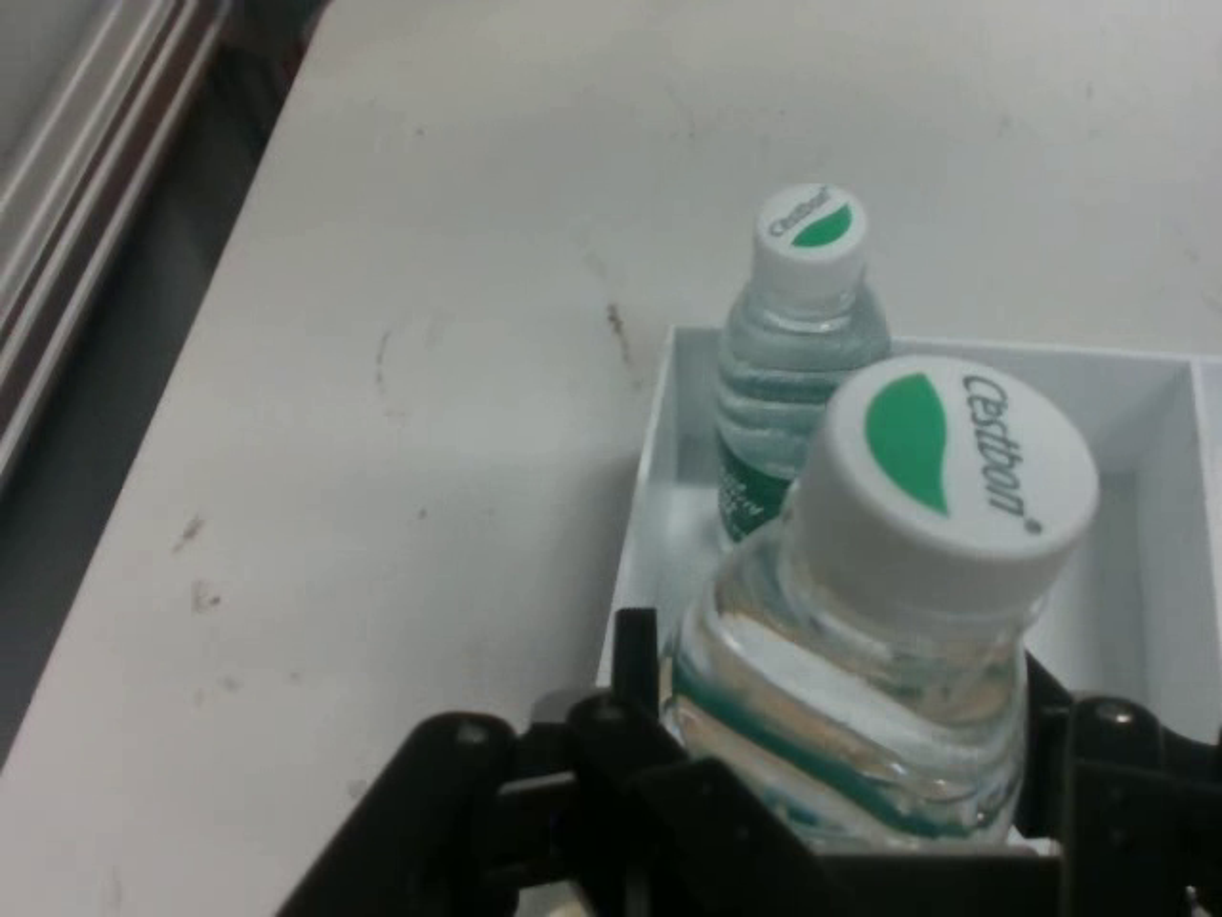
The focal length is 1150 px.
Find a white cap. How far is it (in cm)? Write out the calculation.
Location: (812, 224)
Endpoints: (806, 303), (813, 185)
Apparent size = √((813 − 806)² + (303 − 185)²) = 118 px
Physical size ≈ 3.3 cm
Distance = focal length × physical size / apparent size = 1150 × 3.3 / 118 = 32.2 cm
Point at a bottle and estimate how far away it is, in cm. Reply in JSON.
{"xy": [804, 325], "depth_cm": 33.8}
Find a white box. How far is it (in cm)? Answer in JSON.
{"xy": [1127, 629], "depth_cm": 43.6}
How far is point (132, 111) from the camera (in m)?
0.744
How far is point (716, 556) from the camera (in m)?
0.468
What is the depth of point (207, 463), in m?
0.530
